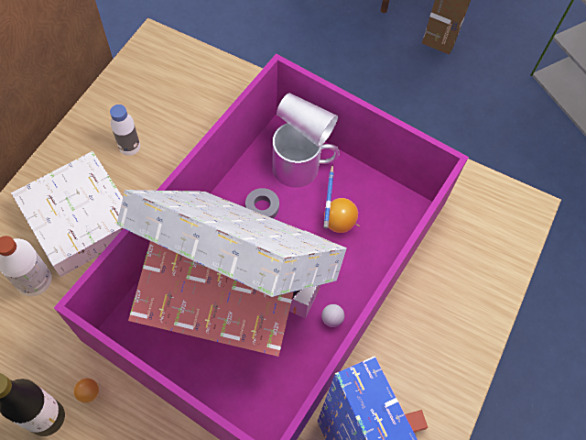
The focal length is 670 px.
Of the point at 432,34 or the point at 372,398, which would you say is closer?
the point at 372,398

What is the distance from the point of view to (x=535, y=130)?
2456mm

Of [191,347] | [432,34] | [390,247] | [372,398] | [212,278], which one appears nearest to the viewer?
[372,398]

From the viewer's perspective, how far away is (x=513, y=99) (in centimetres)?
251.8

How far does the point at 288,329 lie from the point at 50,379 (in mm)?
411

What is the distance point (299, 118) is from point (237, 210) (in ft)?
0.777

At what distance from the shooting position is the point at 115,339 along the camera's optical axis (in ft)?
3.770

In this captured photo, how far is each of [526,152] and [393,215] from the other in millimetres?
1325

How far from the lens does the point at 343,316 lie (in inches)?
45.47

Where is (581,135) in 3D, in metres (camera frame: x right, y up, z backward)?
(1.062, 0.311, -2.454)

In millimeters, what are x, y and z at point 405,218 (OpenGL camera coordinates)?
(215, 3, -1279)

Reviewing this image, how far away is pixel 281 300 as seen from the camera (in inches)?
41.08

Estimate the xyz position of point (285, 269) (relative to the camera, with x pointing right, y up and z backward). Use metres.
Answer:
(-0.010, -0.063, -0.862)

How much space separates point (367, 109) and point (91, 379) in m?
0.661

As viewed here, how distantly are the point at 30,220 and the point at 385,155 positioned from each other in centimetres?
66.4

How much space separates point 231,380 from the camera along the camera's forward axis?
1125mm

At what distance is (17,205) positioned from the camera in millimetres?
1263

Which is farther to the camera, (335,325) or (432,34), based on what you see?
(432,34)

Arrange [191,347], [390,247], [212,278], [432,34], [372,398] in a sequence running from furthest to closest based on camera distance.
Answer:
1. [432,34]
2. [390,247]
3. [191,347]
4. [212,278]
5. [372,398]

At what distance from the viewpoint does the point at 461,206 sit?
1.299 m

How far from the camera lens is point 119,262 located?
1.090 meters

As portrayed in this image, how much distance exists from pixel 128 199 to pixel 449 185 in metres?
0.526

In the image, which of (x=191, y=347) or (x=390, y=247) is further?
(x=390, y=247)
